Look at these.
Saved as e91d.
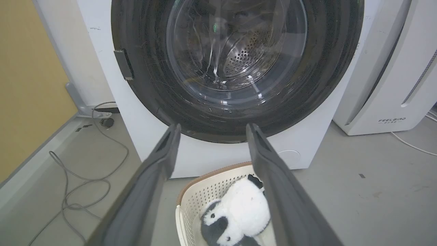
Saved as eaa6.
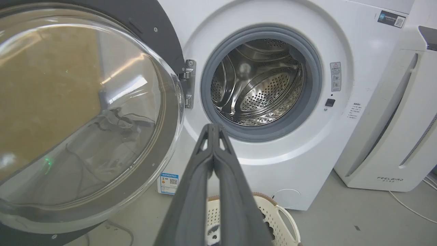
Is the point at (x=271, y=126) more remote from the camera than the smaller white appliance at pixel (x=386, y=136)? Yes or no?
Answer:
no
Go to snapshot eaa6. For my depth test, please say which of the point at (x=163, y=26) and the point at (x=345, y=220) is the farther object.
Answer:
Of the point at (x=163, y=26) and the point at (x=345, y=220), the one sitting further away is the point at (x=345, y=220).
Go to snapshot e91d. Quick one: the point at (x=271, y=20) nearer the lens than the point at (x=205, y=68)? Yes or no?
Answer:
yes
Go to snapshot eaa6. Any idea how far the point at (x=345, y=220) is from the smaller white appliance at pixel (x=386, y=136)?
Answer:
Measured in 3D, the distance from the point at (x=345, y=220) to the smaller white appliance at pixel (x=386, y=136) is 39.6 centimeters.
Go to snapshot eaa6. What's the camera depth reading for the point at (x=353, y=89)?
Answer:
Seen from the camera, the point at (x=353, y=89) lies at a depth of 43.2 centimeters.
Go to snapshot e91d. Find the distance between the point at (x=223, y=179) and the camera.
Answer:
Judging by eye, the point at (x=223, y=179) is 51.6 centimeters from the camera.
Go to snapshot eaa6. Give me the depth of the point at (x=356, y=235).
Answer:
The point at (x=356, y=235) sits 60.9 centimeters from the camera.
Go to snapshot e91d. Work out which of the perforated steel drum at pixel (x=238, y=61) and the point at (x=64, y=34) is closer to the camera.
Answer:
Out of the perforated steel drum at pixel (x=238, y=61) and the point at (x=64, y=34), closest to the camera is the perforated steel drum at pixel (x=238, y=61).
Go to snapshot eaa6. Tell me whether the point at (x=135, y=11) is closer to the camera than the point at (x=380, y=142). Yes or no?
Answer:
yes
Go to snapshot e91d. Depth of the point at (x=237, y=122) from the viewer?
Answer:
The depth at the point at (x=237, y=122) is 44.2 centimeters.
